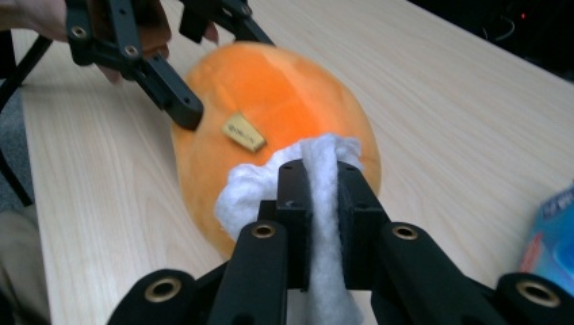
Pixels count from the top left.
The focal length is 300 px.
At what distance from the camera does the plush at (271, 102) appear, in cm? 13.0 centimetres
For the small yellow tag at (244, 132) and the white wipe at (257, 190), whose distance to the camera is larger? the small yellow tag
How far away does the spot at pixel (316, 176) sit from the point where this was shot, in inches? 3.6 inches
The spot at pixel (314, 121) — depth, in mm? 124 millimetres
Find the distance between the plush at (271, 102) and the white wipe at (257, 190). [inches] 2.0 inches
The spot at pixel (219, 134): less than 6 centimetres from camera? no
